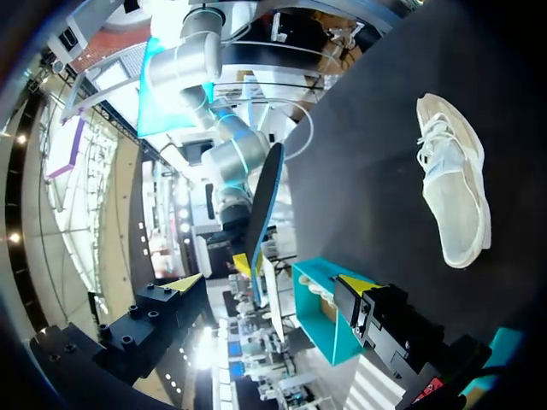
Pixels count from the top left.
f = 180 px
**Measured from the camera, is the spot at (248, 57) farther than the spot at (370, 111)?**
yes

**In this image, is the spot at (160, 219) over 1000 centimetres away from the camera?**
no

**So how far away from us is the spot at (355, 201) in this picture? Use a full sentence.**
The spot at (355, 201) is at a depth of 51 centimetres.

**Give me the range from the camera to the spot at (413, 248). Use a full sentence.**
The spot at (413, 248) appears at a camera distance of 31 centimetres.

